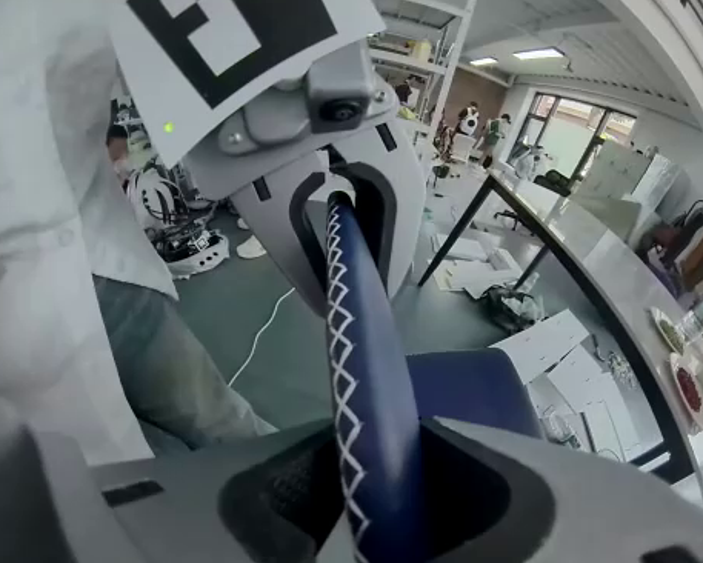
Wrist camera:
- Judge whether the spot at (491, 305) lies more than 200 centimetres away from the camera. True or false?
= false
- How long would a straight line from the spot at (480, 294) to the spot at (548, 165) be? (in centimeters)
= 489.0
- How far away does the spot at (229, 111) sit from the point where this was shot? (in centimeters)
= 7.8
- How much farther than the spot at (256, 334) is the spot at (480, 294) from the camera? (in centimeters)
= 26.6
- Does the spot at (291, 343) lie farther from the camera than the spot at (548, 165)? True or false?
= false
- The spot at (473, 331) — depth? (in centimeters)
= 111.7
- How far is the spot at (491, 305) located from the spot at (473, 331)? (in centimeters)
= 23.1
